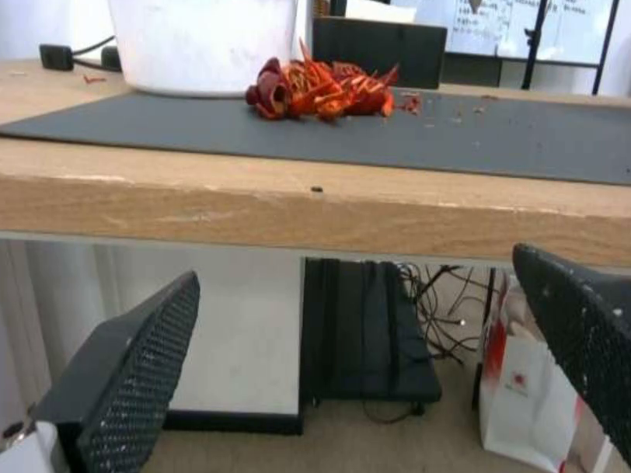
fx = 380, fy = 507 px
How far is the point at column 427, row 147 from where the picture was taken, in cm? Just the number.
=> 26.2
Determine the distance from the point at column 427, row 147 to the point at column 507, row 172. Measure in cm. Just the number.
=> 5.6
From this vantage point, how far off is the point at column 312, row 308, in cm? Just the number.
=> 128.6
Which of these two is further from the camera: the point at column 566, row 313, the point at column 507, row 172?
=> point at column 507, row 172
